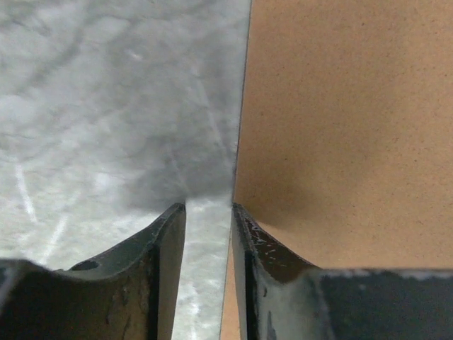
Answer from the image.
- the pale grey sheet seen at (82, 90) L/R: left
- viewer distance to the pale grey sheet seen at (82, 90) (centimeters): 12.0
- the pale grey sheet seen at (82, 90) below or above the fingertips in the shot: above
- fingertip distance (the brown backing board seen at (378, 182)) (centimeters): 8.2
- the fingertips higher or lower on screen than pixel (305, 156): lower
